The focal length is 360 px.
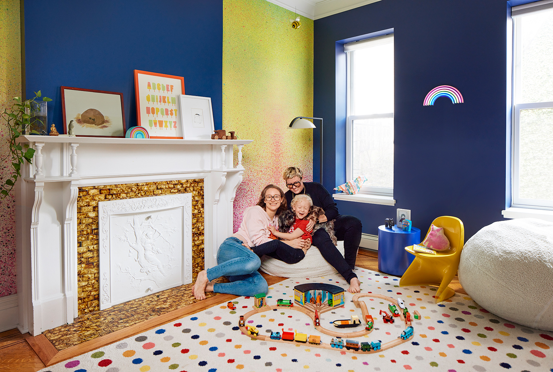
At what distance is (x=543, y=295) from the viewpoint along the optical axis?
6.63 ft

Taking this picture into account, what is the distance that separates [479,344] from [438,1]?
2999mm

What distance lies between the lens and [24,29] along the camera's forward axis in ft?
7.19

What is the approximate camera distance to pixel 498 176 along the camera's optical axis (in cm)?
311

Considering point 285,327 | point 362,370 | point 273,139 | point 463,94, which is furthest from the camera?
point 273,139

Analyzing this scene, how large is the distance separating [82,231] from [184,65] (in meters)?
1.55

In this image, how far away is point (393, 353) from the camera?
191cm

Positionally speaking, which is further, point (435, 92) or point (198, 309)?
point (435, 92)

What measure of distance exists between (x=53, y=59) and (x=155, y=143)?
0.80 metres

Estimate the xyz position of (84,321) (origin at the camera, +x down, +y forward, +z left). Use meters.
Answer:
(0.87, 2.30, 1.22)

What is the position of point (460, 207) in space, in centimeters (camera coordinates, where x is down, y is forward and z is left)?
(20, 335, -170)

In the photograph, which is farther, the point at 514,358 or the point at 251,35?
the point at 251,35

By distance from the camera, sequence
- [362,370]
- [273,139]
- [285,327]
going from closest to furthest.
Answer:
[362,370], [285,327], [273,139]

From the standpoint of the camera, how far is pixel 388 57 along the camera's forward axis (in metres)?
3.99

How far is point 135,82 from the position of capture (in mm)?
2701

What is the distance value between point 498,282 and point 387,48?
277 centimetres

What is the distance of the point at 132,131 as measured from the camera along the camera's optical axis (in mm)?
2559

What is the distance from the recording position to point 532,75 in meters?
3.11

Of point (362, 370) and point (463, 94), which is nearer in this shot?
point (362, 370)

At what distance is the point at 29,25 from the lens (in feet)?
7.22

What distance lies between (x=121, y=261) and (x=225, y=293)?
0.78 meters

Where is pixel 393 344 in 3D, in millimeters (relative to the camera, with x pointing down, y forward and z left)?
(871, 1979, -644)

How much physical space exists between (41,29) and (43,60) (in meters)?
0.19
